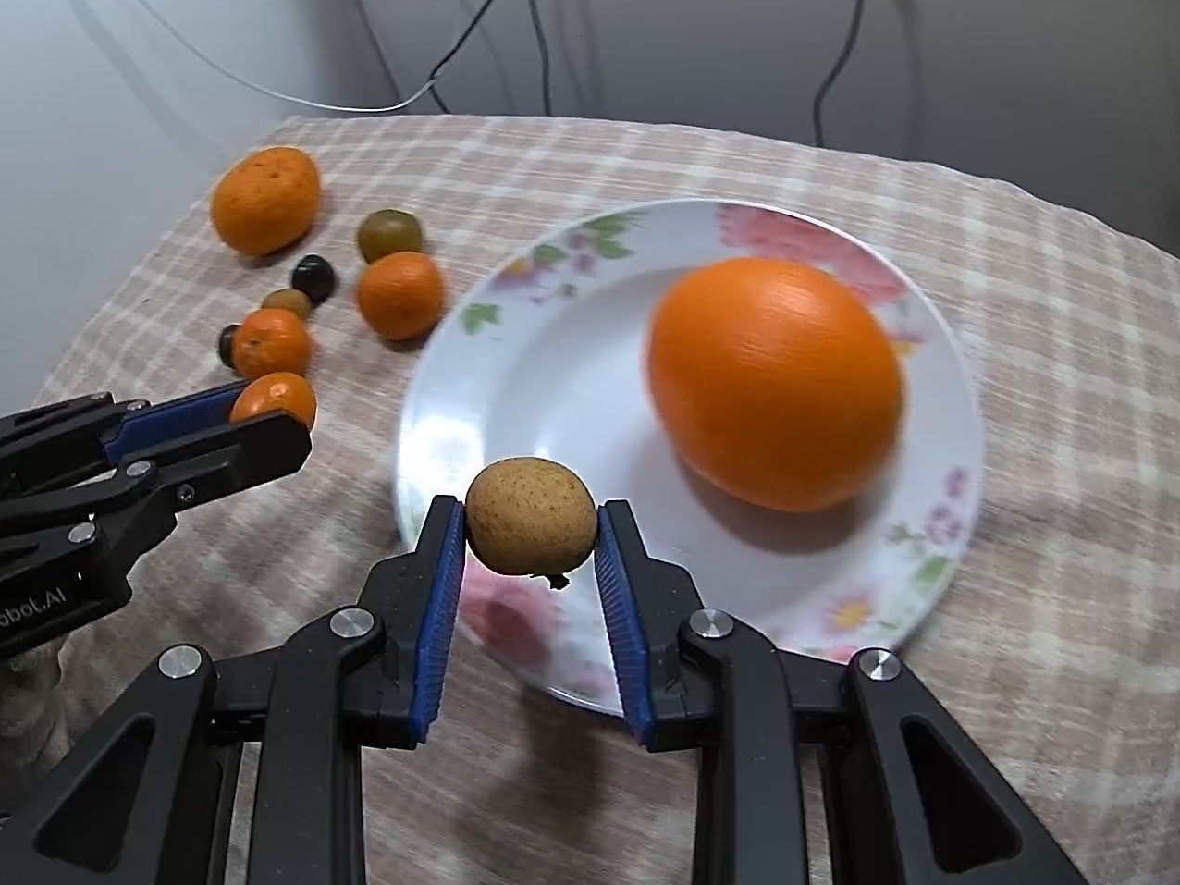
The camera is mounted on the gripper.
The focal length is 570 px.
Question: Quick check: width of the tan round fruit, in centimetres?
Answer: I'd put it at 2.8 cm.

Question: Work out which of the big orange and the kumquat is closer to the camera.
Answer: The nearer one is the big orange.

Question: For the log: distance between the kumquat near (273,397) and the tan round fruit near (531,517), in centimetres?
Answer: approx 8.7 cm

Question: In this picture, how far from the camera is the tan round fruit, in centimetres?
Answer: I'd estimate 10.9 cm.

